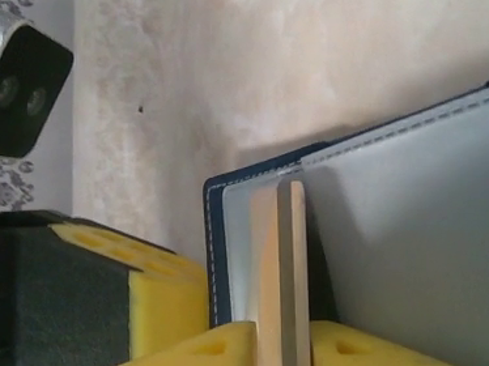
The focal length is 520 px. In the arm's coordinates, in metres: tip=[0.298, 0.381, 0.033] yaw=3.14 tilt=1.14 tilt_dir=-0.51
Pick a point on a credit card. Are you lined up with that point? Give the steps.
Credit card: pixel (292, 251)
Spot straight below the gripper: (382, 326)
Error right in the picture ~ 0.001 m
Error up in the picture ~ 0.017 m
Picture right, in the arm's axes = (cos(yaw), sin(yaw)) = (cos(3.14), sin(3.14)) = (-1.000, 0.002)
Picture up, in the arm's axes = (-sin(yaw), cos(yaw)) = (-0.002, -1.000)
Move = error right * picture right + error up * picture up = 0.001 * (-1.000, 0.002) + 0.017 * (-0.002, -1.000) = (-0.001, -0.017) m
Goal = tip + move = (0.298, 0.381) + (-0.001, -0.017) = (0.297, 0.364) m
Length of the move = sqrt((-0.001)**2 + (-0.017)**2) = 0.017 m
Lined up (within 0.02 m)? 0.017 < 0.02, so yes
